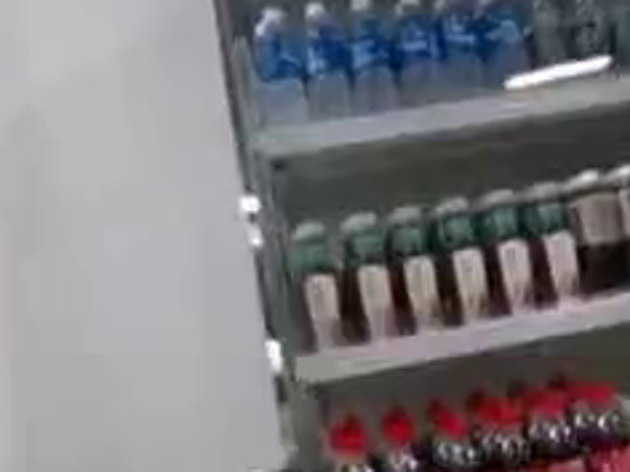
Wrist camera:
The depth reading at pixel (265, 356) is 5.9 feet.
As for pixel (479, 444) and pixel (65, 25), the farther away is pixel (65, 25).
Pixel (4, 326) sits 6.1 feet from the camera.
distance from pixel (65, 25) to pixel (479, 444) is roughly 4.1 feet
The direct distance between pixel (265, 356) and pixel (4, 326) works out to 1.7 feet.
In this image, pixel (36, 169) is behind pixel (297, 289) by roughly 1.9 feet.
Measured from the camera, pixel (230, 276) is 6.0 feet away.
